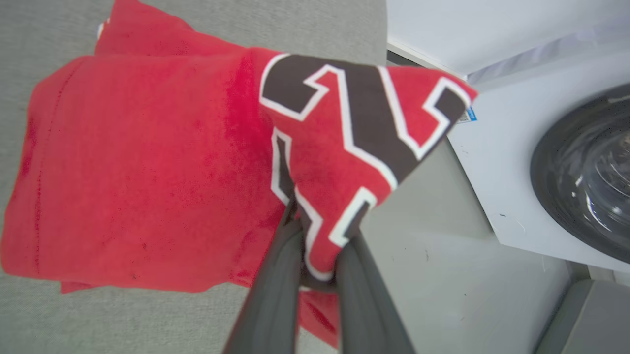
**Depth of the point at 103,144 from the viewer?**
5.5 inches or so.

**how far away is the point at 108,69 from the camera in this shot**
5.5 inches or so.

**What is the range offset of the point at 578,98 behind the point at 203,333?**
13.0 inches more distance.

